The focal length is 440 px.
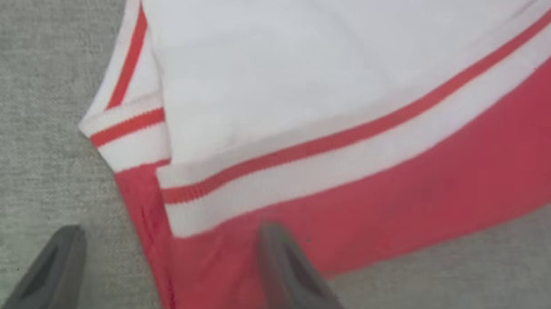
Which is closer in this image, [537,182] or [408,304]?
[408,304]

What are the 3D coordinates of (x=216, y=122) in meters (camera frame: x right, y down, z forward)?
(-0.016, -0.009, 0.118)

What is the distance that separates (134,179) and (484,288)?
0.101 meters

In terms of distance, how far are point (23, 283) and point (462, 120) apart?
122 mm

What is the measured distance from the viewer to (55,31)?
12.4cm

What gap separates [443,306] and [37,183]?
0.372 ft

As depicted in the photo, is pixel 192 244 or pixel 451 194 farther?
pixel 451 194

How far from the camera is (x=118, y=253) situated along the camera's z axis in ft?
0.341

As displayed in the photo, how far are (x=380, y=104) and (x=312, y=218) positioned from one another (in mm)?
40

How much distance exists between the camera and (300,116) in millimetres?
126

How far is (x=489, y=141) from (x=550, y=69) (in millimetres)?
33

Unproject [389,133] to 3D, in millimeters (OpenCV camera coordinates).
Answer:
(31, -6, 130)

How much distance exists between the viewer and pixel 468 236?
0.134 meters

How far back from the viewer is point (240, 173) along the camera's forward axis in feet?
0.376

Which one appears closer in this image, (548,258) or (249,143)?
(249,143)

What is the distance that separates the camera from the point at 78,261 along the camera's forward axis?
8.9cm

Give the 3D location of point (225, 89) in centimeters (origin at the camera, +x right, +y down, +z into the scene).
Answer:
(-1.4, -1.8, 12.4)

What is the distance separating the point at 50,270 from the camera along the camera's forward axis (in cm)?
8.0

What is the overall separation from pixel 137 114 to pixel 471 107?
9.5cm

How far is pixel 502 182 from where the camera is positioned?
138 millimetres

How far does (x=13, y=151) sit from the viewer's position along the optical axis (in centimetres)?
10.6
